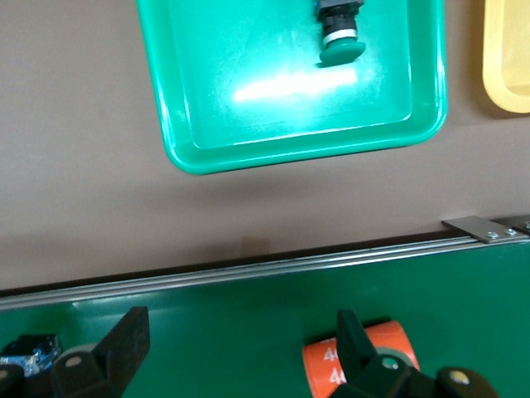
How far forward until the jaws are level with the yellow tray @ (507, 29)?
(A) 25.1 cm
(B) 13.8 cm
B

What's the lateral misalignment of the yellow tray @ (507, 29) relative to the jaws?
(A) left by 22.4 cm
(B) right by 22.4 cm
B

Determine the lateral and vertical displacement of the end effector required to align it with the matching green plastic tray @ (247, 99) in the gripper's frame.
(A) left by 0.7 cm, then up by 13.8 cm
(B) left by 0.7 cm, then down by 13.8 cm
A

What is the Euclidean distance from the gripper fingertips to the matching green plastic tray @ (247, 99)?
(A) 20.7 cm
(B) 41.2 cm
A

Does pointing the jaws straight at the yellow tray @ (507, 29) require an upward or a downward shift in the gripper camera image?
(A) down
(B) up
B

